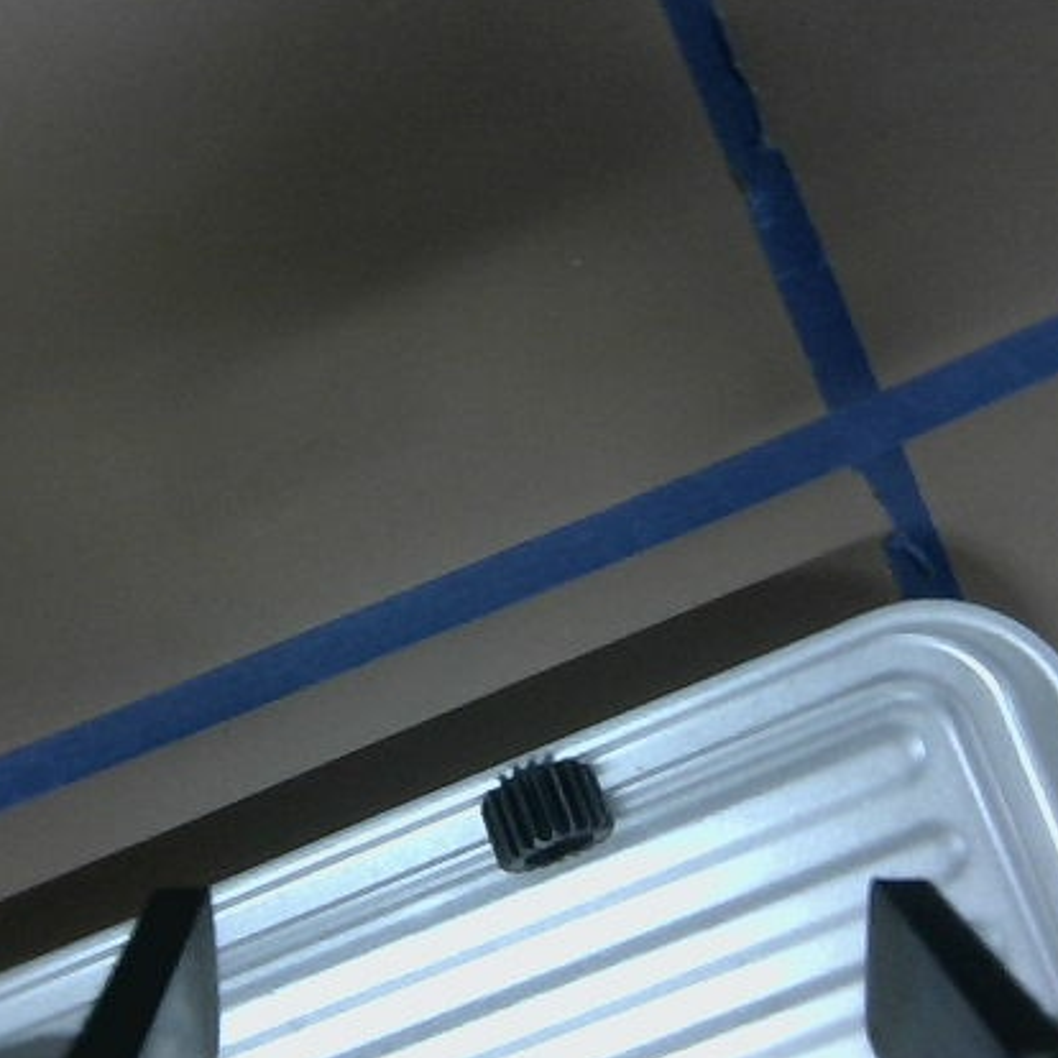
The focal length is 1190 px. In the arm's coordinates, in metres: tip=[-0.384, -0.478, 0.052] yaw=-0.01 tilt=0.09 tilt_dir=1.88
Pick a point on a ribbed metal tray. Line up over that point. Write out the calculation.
Ribbed metal tray: pixel (678, 967)
Where the gripper would land: (524, 824)
Offset right in the picture ≈ 0.028 m
Offset up in the picture ≈ -0.033 m
Picture right, in the arm's axes = (cos(yaw), sin(yaw)) = (cos(-0.01), sin(-0.01)) = (1.000, -0.010)
Picture up, in the arm's axes = (-sin(yaw), cos(yaw)) = (0.010, 1.000)
Move = offset right * picture right + offset up * picture up = 0.028 * (1.000, -0.010) + (-0.033) * (0.010, 1.000) = (0.028, -0.033) m
New position = tip + move = (-0.384, -0.478) + (0.028, -0.033) = (-0.356, -0.511) m
Distance to move = sqrt(0.028^2 + (-0.033)^2) = 0.043 m
Lined up to begin with (within 0.02 m)? 0.043 >= 0.02, so no
